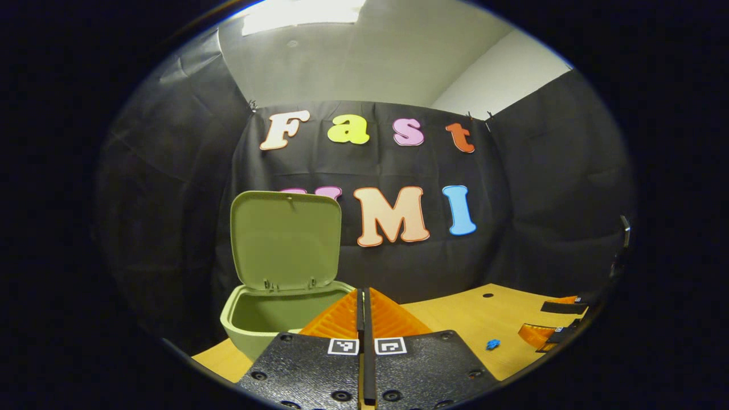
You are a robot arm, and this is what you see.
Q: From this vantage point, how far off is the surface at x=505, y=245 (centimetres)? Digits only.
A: 72.7
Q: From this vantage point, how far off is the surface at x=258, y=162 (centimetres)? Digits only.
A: 79.9
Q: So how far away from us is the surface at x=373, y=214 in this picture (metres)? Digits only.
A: 0.778
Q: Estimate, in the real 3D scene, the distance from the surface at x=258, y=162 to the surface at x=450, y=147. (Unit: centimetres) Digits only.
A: 106.9
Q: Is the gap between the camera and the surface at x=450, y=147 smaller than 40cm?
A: No.
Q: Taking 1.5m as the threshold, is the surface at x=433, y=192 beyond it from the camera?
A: No.
